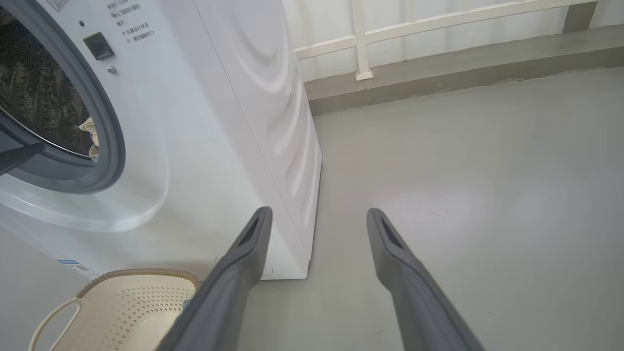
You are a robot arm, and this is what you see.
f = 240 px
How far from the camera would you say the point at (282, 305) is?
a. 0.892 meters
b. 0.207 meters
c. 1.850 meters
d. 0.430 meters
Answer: d. 0.430 meters
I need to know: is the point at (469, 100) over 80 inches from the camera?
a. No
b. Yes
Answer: a. No
